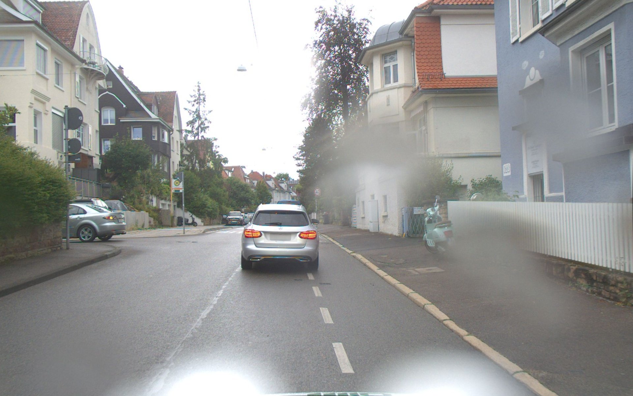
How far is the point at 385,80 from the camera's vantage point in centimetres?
2551

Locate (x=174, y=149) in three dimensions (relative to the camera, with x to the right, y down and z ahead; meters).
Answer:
(-19.02, -5.59, 68.75)

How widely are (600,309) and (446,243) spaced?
5832 mm

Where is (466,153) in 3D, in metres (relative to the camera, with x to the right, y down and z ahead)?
(5.87, -1.58, 21.64)

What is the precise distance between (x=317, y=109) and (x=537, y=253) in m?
25.0

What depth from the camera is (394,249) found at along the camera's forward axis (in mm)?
15631

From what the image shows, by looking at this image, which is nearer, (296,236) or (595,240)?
(595,240)

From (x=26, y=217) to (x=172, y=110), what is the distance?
57.9 m

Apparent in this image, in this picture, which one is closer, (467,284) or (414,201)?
(467,284)

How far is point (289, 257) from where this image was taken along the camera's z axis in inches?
436

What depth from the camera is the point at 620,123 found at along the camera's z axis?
8681mm

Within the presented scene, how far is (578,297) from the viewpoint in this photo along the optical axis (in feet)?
24.9

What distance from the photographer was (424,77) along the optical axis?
21554mm

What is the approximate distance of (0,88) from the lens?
29032mm

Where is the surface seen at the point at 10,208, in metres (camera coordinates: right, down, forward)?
(-6.50, 0.26, 11.11)

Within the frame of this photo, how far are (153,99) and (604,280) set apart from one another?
60.9 meters

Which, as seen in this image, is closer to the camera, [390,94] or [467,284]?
[467,284]

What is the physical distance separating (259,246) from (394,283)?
9.66 feet

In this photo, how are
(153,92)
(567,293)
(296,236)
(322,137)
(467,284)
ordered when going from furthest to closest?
(153,92), (322,137), (296,236), (467,284), (567,293)

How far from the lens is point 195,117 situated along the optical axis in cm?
6578

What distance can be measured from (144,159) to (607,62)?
108ft

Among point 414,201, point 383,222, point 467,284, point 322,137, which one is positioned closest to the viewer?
point 467,284

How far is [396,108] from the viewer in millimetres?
24607
